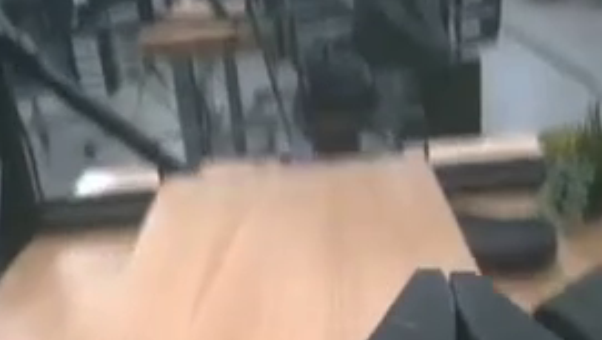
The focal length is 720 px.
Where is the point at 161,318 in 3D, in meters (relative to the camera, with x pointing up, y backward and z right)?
(-0.075, -0.370, -0.069)

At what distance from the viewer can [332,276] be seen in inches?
15.31

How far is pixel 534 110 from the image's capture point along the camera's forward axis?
134.95 inches

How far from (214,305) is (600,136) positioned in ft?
1.626

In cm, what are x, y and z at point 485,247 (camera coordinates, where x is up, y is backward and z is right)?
(-7.2, -65.4, 17.2)

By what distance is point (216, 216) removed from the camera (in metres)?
0.479

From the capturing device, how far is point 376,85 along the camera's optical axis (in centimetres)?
57.8

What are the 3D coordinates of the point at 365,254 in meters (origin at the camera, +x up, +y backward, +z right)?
(-0.048, -0.408, 0.038)

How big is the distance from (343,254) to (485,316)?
0.327m

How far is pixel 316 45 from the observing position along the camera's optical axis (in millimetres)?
580

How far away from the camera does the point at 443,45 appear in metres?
0.525

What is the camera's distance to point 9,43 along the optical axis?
0.790 metres

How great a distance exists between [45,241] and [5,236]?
45 mm

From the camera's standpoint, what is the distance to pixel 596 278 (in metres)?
0.533

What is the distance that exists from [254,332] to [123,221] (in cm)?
53.8

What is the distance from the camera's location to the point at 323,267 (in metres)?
0.398
